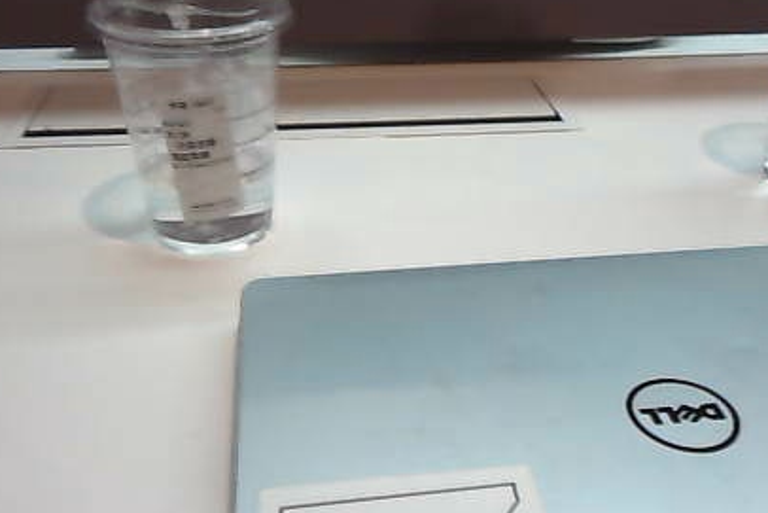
(1) Which direction, right or left, is a sideways-moving arm going if it passes over the round logo at (683, 415) before the cup at (192, 42)? Return JSON.
Solution: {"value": "left"}
(2) Scanning the photo from top to bottom, do you reach the laptop at (755, 430) after the cup at (192, 42)? Return JSON.
Solution: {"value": "yes"}
(3) With x increasing toward the image's left edge, which of the cup at (192, 42) or the round logo at (683, 415) has the larger x? Return JSON.
Solution: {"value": "the cup"}
